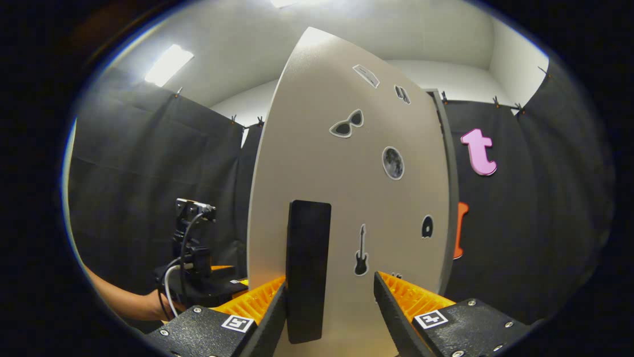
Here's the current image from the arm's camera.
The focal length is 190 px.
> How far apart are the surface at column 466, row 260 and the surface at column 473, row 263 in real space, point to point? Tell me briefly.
It's about 0.06 m.
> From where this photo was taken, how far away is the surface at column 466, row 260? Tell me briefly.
It's about 0.58 m away.
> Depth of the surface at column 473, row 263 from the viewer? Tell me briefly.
About 0.55 m from the camera.
